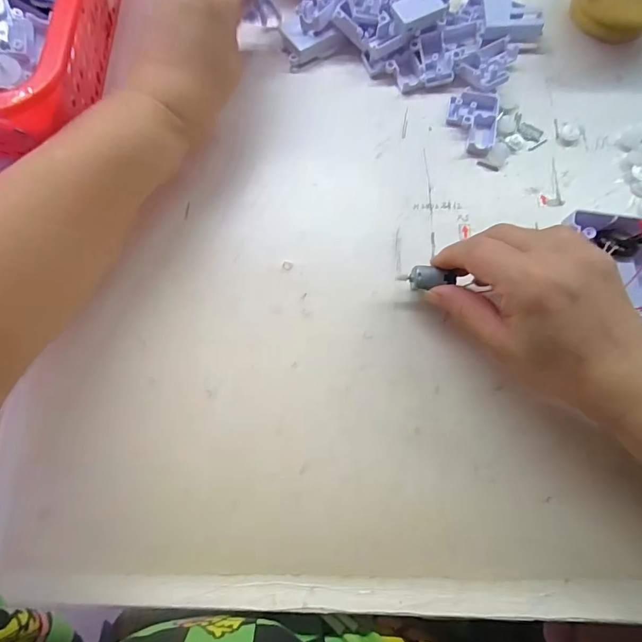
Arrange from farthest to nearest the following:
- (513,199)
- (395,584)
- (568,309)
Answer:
(513,199) > (395,584) > (568,309)

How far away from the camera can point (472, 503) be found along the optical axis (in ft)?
0.83

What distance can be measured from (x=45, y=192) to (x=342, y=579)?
0.27 meters

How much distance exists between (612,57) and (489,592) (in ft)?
1.33

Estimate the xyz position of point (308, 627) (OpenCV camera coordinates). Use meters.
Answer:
(-0.008, 0.187, 0.257)

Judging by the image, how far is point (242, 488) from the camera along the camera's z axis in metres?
0.26

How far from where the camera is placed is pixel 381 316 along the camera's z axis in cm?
28.8

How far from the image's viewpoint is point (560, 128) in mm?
323

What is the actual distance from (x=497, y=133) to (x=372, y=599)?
1.083 feet

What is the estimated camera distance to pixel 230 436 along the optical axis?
271 mm

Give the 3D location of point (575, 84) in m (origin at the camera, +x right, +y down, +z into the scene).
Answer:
(0.202, -0.187, 0.334)

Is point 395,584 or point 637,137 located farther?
point 637,137

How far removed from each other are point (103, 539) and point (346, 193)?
0.28 m

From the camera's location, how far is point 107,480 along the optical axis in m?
0.26

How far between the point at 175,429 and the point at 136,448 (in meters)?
0.03

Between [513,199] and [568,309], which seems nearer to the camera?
[568,309]

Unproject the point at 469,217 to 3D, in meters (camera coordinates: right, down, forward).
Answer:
(0.108, -0.075, 0.306)

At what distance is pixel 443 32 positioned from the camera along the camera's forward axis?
32.2 cm

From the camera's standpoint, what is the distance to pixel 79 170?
0.23 metres

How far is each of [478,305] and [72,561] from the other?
28.2 centimetres

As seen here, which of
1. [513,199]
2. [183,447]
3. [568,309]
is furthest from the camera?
[513,199]

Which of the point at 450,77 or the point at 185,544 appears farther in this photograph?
the point at 450,77

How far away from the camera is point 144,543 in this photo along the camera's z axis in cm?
25.5
